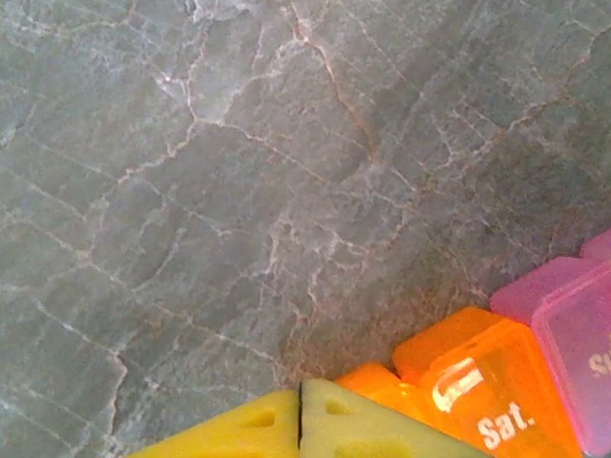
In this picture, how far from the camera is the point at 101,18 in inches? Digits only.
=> 4.5
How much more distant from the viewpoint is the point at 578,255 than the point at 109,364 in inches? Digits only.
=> 0.9
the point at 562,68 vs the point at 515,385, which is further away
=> point at 562,68
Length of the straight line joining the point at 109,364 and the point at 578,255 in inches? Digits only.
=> 4.8
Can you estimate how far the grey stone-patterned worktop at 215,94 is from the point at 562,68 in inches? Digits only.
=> 3.6
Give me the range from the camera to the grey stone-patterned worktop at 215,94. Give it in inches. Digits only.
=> 4.8
